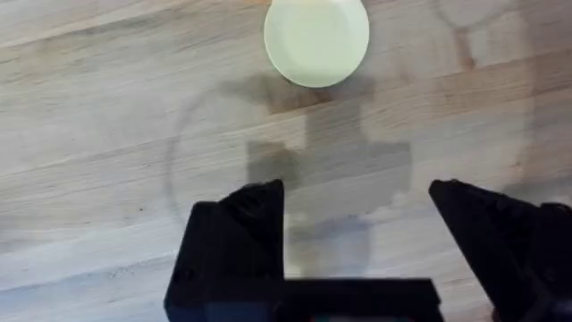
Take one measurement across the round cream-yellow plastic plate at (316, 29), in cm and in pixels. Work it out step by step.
Physical size ≈ 11.2 cm
Opposite edges: (265, 43), (367, 43)
Size in pixels = 367 - 265 = 102 px
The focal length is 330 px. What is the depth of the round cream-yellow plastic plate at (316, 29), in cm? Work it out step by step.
Depth = focal length * physical size / size in pixels = 330 * 11.2 / 102 = 36.2 cm
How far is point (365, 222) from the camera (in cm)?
39.3
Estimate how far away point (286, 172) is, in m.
0.384
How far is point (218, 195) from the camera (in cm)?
39.0
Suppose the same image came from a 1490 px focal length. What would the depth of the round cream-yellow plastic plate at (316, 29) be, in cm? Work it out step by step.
Depth = focal length * physical size / size in pixels = 1490 * 11.2 / 102 = 163.6 cm
